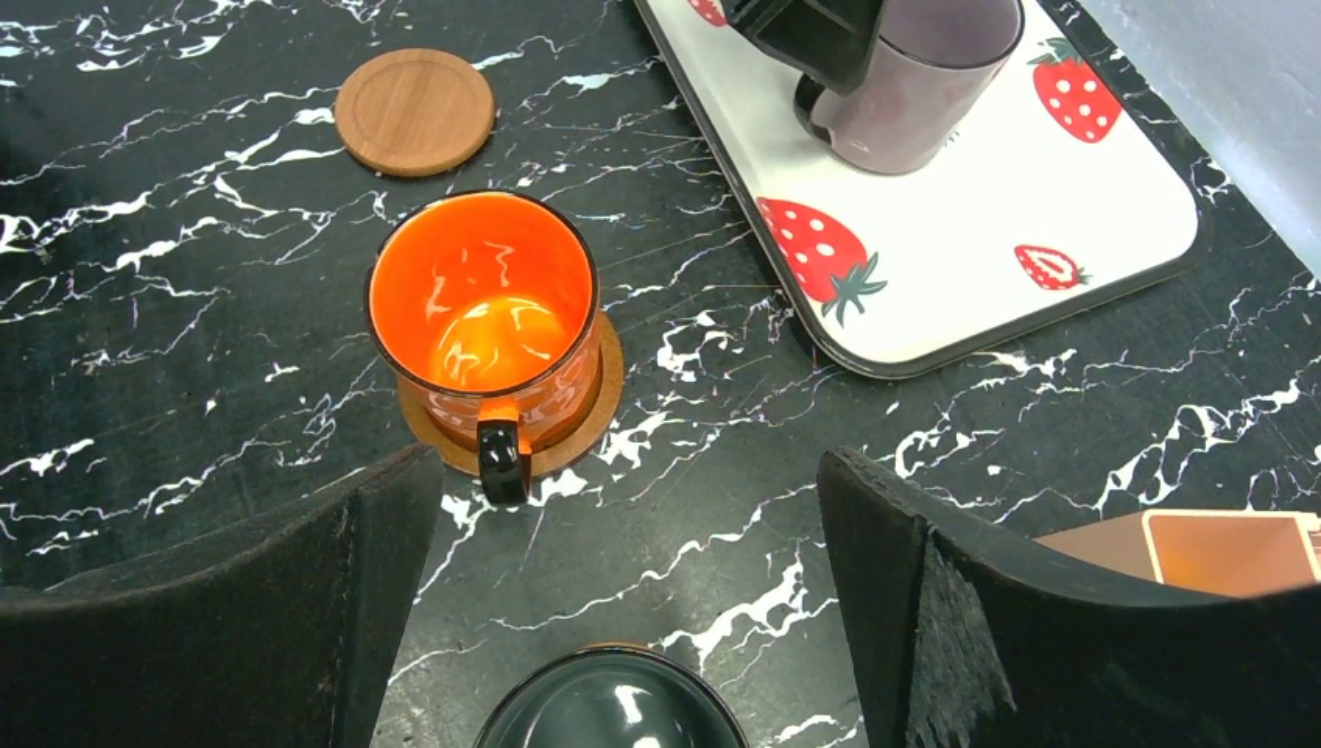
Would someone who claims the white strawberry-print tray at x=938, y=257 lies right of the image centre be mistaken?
no
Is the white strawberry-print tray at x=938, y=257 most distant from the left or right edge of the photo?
left
